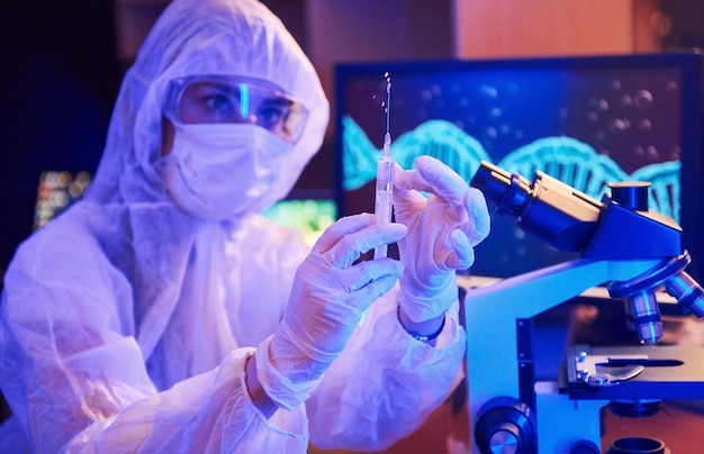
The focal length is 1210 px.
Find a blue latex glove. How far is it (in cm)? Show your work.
Pixel: (326, 306)
Edge pixels: (272, 398), (373, 218)
Size in the image = √((373 - 272)² + (398 - 218)²) = 206 px
Actual size ≈ 16.5 cm
Distance = focal length · actual size / size in the image = 1210 · 16.5 / 206 = 96.9 cm
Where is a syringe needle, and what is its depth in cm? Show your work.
Pixel: (386, 174)
Edge pixels: (379, 257), (388, 73)
Size in the image = √((388 - 379)² + (257 - 73)²) = 184 px
Actual size ≈ 14.9 cm
Distance = focal length · actual size / size in the image = 1210 · 14.9 / 184 = 98.0 cm
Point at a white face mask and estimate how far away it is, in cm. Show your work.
Pixel: (222, 169)
Edge pixels: (165, 180), (291, 147)
Size in the image = √((291 - 165)² + (180 - 147)²) = 130 px
Actual size ≈ 13.4 cm
Distance = focal length · actual size / size in the image = 1210 · 13.4 / 130 = 124.7 cm
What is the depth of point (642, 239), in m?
0.950
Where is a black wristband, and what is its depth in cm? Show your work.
Pixel: (418, 334)
Edge pixels: (396, 317), (439, 335)
Size in the image = √((439 - 396)² + (335 - 317)²) = 47 px
Actual size ≈ 4.1 cm
Distance = focal length · actual size / size in the image = 1210 · 4.1 / 47 = 105.6 cm
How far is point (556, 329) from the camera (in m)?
1.289
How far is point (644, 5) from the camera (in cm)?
156.1
